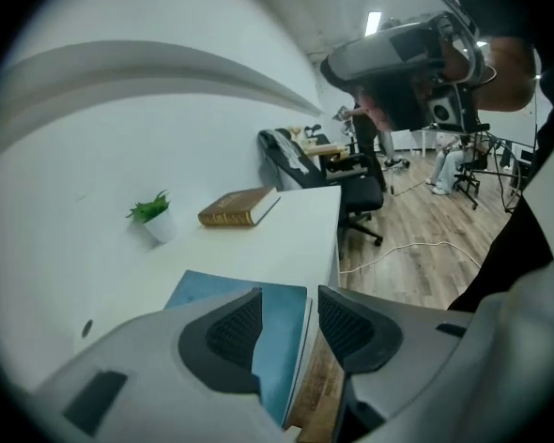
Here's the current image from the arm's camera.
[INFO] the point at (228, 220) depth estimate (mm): 371
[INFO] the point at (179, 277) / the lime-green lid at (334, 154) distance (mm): Not in frame.
